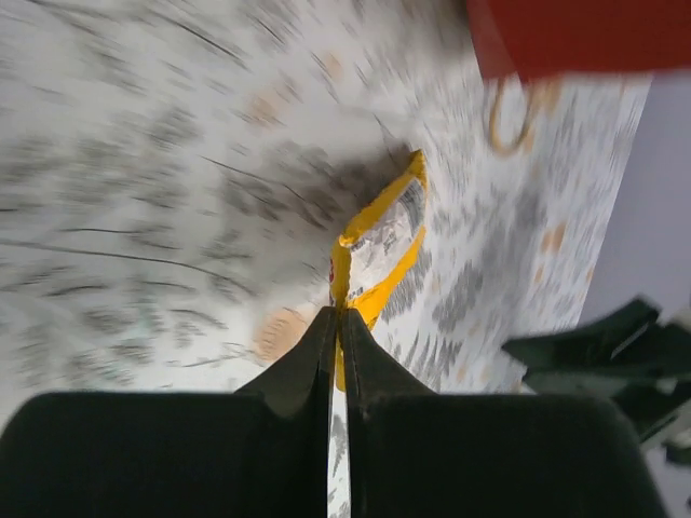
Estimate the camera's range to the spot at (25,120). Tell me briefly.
The depth of the spot at (25,120) is 11.1 cm.

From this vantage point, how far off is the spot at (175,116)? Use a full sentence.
From the viewpoint of this photo, the spot at (175,116) is 13.8 cm away.

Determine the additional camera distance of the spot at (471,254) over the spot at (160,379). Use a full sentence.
The spot at (471,254) is more remote from the camera than the spot at (160,379) by 16.5 cm.

